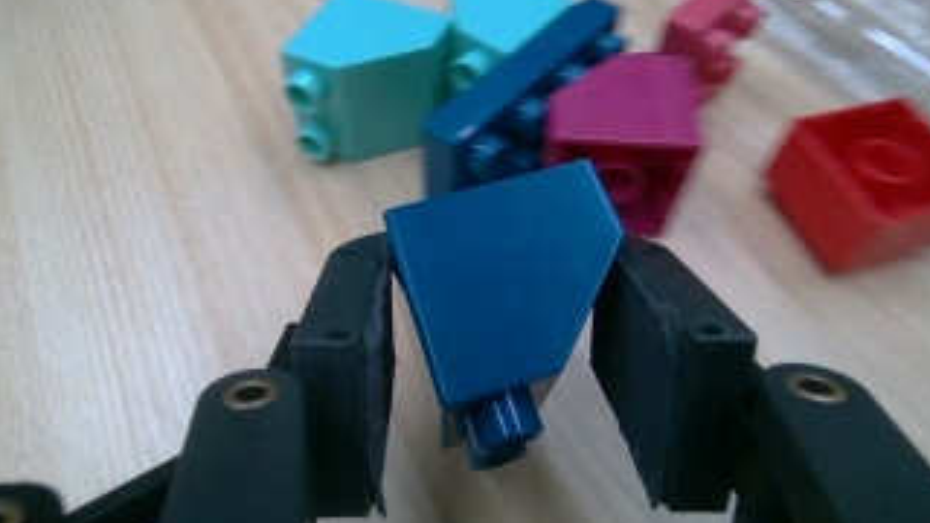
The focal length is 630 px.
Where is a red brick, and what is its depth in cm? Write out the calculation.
Location: (879, 181)
Opposite edges: (820, 113), (924, 246)
Size in the image = √((924 − 820)² + (246 − 113)²) = 169 px
Actual size ≈ 3.7 cm
Depth = focal length × actual size / size in the image = 630 × 3.7 / 169 = 13.8 cm
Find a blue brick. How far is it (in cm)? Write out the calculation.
Location: (501, 294)
Opposite edges: (422, 343), (596, 295)
Size in the image = √((596 − 422)² + (343 − 295)²) = 180 px
Actual size ≈ 2.4 cm
Depth = focal length × actual size / size in the image = 630 × 2.4 / 180 = 8.4 cm
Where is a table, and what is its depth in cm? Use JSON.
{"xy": [91, 181], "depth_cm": 16.0}
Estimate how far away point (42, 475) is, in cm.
11.8
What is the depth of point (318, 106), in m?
0.146
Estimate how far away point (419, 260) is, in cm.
8.5
